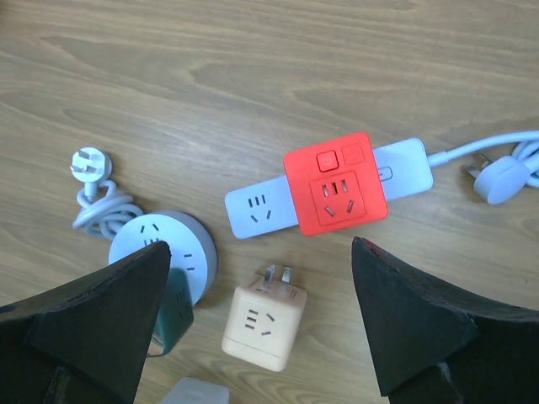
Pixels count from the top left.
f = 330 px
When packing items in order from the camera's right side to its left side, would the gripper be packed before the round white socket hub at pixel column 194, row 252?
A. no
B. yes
B
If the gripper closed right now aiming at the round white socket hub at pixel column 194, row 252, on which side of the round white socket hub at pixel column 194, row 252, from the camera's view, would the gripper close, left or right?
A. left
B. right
B
